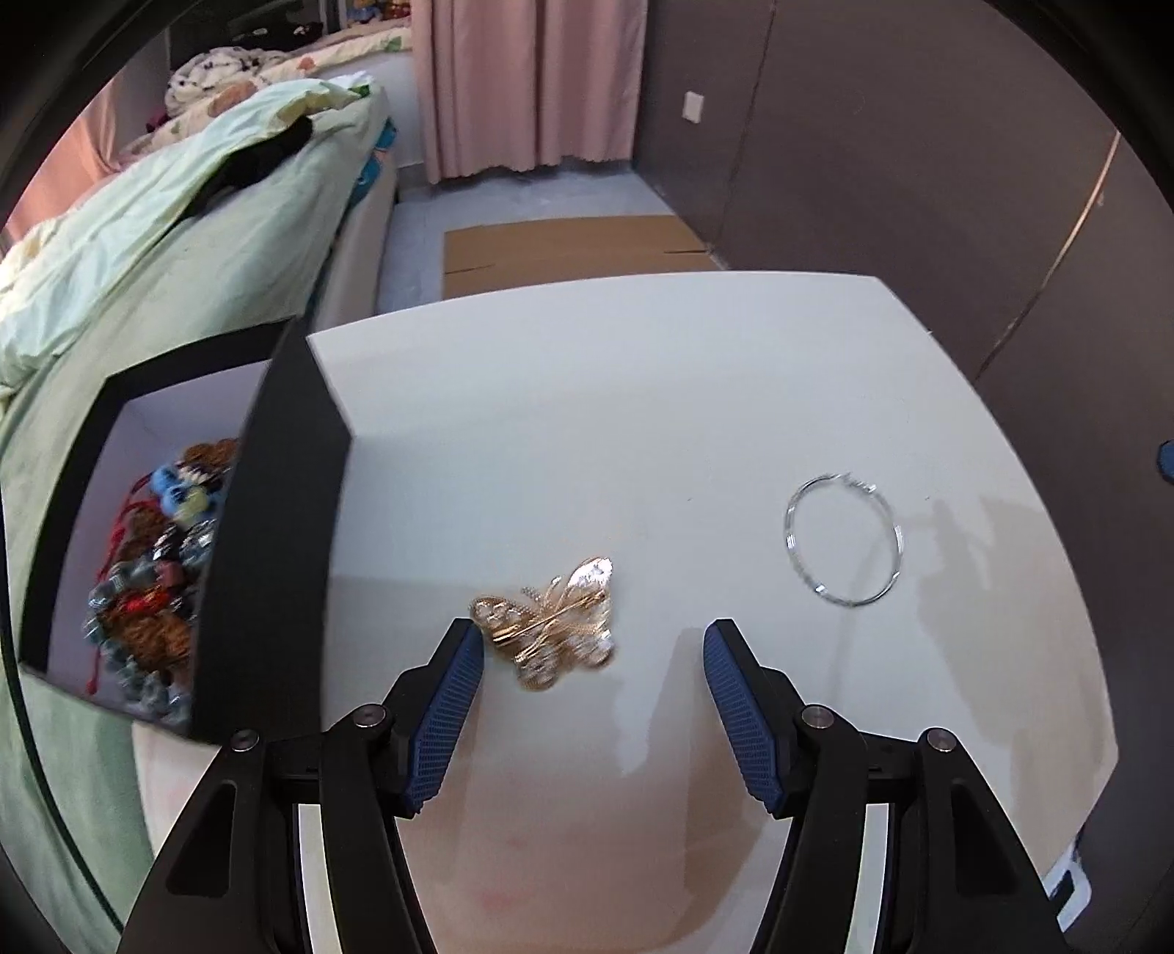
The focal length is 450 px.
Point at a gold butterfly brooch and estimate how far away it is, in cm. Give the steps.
Location: (552, 622)
Endpoints: (494, 650), (612, 608)
Apparent span = √((612 - 494)² + (650 - 608)²) = 125 px
True span ≈ 3.7 cm
Distance = focal length × true span / apparent span = 450 × 3.7 / 125 = 13.3 cm
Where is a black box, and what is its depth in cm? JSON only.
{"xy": [265, 529], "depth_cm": 9.0}
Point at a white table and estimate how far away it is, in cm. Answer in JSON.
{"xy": [624, 412], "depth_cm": 16.7}
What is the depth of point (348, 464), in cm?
14.9
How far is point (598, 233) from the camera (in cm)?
104.1
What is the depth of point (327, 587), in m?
0.126
